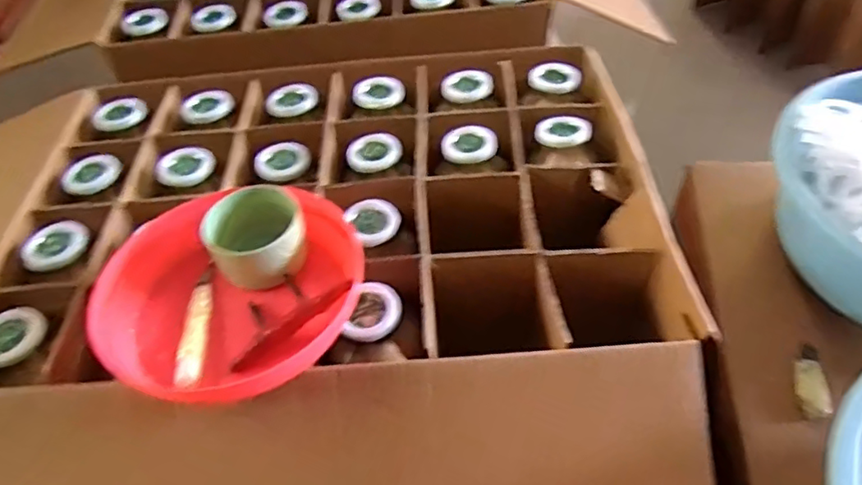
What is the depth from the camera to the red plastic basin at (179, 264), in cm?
58.2
